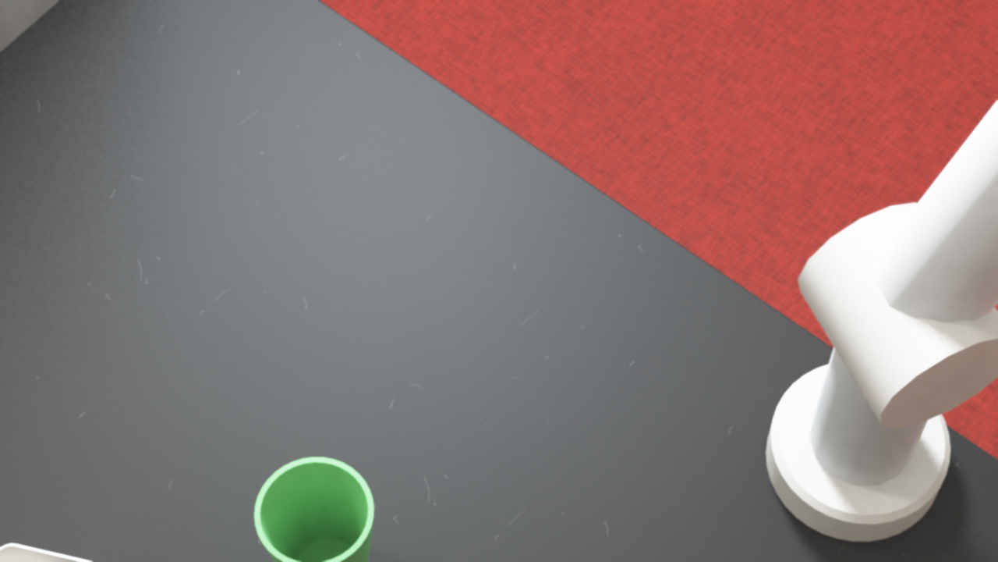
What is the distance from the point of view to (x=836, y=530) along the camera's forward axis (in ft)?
3.83

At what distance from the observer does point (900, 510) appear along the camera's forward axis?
3.777 feet

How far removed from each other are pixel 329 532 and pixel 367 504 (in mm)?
87

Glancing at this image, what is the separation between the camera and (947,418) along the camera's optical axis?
1.98 metres

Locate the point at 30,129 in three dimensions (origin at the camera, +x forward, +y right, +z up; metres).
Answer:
(1.327, -0.314, 0.102)

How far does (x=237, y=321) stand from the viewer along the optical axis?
1.25 meters

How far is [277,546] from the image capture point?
3.696 feet

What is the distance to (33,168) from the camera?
1312 millimetres

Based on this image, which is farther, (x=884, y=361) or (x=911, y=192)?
(x=911, y=192)

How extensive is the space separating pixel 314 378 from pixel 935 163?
1.08 metres

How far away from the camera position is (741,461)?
120.4cm

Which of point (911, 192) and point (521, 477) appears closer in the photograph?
point (521, 477)

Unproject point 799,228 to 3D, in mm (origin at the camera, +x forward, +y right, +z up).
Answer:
(2086, 317, 56)

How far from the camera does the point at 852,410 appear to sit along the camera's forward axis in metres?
1.09

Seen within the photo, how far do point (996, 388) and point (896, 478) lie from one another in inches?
34.42

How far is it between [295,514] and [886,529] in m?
0.35

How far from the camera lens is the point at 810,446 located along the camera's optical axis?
3.841 feet

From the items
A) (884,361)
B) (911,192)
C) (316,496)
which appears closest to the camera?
(884,361)

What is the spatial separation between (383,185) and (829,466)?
35.2 centimetres

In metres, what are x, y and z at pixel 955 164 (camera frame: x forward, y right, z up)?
(0.955, 0.221, 0.056)

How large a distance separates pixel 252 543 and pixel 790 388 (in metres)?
0.34

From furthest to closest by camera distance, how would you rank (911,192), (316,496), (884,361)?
(911,192)
(316,496)
(884,361)
